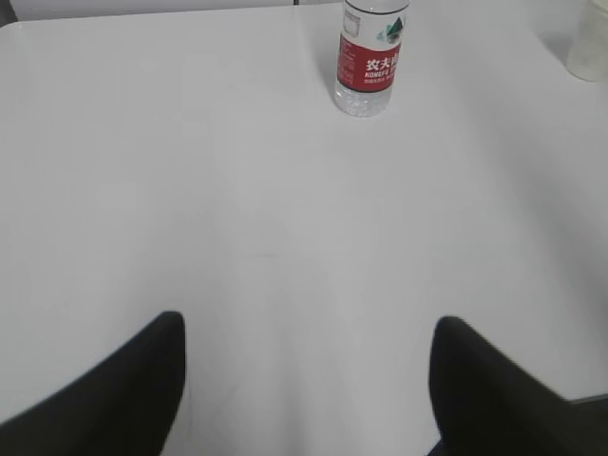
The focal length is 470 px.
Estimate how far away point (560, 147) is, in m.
0.469
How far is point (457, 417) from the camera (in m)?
0.097
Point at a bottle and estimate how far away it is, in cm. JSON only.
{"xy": [372, 23], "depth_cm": 39.5}
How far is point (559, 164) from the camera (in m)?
0.453
